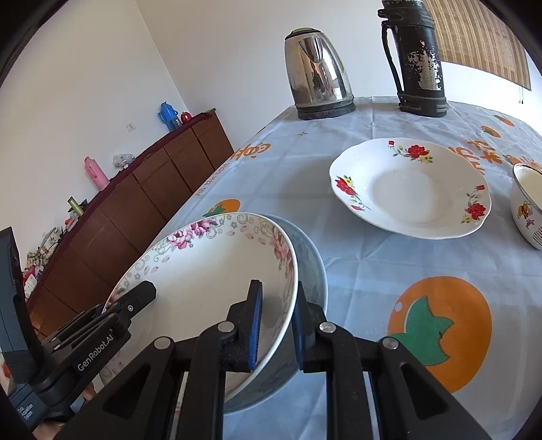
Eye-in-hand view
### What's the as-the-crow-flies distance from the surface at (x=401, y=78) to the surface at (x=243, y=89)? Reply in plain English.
Around 186.9 cm, point to point.

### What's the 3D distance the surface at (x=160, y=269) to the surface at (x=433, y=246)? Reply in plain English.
~25.4 cm

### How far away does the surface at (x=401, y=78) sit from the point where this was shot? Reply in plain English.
The depth is 31.7 cm.

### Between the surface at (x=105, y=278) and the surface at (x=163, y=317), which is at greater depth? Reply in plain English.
The surface at (x=105, y=278) is further away.

